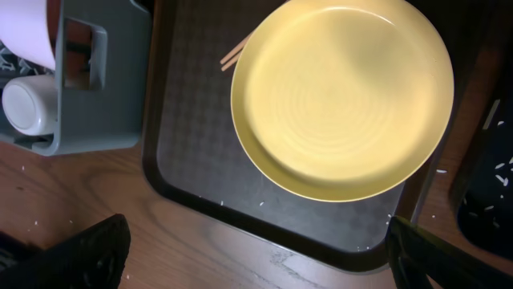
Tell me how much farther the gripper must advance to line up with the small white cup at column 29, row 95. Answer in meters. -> 0.164 meters.
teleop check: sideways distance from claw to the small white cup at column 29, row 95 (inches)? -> 8.3 inches to the left.
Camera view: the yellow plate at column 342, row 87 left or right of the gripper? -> Right.
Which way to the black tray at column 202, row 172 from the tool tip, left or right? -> Left.
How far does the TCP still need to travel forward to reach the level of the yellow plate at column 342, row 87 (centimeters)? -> 16.7 centimeters.
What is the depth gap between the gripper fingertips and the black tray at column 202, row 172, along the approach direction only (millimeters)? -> 191 millimeters.
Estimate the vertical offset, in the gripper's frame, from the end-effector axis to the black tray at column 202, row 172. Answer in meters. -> 0.087 meters down.
